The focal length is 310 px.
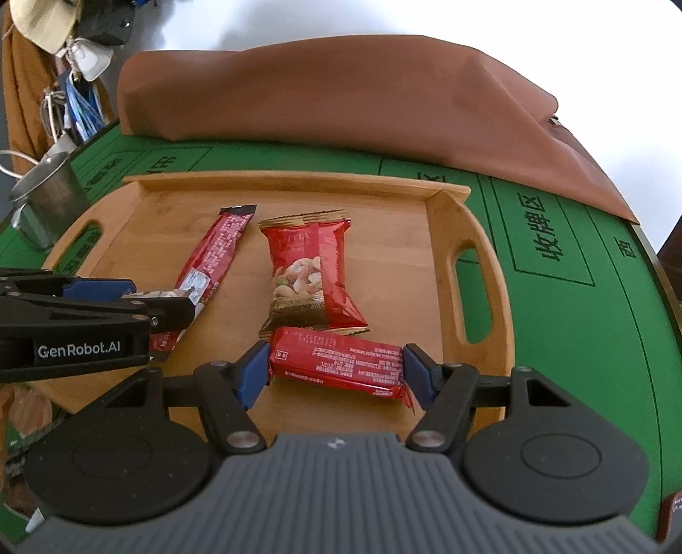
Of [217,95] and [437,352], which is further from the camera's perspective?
[217,95]

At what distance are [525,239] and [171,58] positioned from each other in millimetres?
609

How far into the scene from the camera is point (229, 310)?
0.207m

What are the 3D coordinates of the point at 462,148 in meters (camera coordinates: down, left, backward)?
(-0.145, -0.149, -0.334)

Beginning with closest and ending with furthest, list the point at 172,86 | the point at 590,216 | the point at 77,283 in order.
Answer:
the point at 77,283 → the point at 590,216 → the point at 172,86

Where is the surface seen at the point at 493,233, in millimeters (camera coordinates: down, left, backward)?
(-36, -149, -275)

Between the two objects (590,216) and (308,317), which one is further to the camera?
(590,216)

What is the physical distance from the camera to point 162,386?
0.248 feet

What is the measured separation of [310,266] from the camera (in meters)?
0.179

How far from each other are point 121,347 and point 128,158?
1.437ft

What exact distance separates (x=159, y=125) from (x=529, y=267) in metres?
0.525

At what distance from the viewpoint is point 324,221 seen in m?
0.198

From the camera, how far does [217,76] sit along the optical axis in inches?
14.59

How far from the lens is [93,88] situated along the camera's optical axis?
571 millimetres

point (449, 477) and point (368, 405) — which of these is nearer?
point (449, 477)

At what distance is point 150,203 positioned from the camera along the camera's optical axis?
294 mm

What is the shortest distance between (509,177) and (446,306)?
0.754ft

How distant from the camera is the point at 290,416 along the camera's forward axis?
0.160m

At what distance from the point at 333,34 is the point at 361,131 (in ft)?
1.774

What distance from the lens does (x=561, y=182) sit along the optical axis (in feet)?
1.019

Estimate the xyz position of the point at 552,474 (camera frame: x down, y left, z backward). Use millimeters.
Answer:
(37, -39, -39)

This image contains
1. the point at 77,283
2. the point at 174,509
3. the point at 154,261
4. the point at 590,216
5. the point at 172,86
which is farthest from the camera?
the point at 172,86

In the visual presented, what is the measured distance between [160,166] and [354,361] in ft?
1.268
